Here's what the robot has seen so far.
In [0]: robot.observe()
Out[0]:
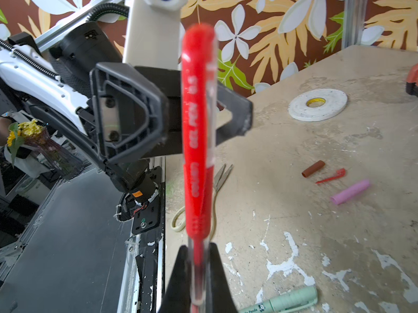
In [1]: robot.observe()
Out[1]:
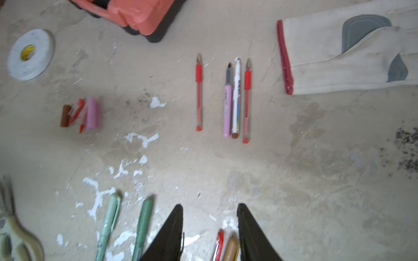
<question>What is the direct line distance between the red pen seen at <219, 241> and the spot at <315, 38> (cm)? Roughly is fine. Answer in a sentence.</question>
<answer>Taking depth into account, the red pen seen at <219, 241> and the spot at <315, 38> are 32 centimeters apart.</answer>
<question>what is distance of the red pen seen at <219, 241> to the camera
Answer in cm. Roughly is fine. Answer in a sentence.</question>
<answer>The image puts the red pen seen at <219, 241> at a depth of 20 centimeters.</answer>
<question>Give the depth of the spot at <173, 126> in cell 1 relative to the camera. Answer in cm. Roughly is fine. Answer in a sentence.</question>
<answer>The depth at the spot at <173, 126> in cell 1 is 26 centimeters.</answer>
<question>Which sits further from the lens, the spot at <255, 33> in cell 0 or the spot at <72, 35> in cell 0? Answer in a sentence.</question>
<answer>When the spot at <72, 35> in cell 0 and the spot at <255, 33> in cell 0 are compared by camera distance, the farther is the spot at <255, 33> in cell 0.</answer>
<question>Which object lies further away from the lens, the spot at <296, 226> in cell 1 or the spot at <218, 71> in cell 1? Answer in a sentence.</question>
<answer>Comparing the spot at <218, 71> in cell 1 and the spot at <296, 226> in cell 1, the more distant object is the spot at <218, 71> in cell 1.</answer>
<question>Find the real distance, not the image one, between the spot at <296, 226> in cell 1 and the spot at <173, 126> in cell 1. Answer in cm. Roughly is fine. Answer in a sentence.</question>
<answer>The segment joining the spot at <296, 226> in cell 1 and the spot at <173, 126> in cell 1 has a length of 23 centimeters.</answer>
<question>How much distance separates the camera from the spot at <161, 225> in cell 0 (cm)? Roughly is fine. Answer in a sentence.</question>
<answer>Measured from the camera, the spot at <161, 225> in cell 0 is 40 centimeters away.</answer>
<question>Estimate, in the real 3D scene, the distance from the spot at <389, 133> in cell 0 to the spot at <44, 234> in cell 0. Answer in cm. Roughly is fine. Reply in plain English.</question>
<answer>Straight-line distance, the spot at <389, 133> in cell 0 to the spot at <44, 234> in cell 0: 93 centimeters.</answer>
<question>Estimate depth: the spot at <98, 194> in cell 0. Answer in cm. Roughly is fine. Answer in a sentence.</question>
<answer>As far as I can tell, the spot at <98, 194> in cell 0 is 58 centimeters from the camera.</answer>
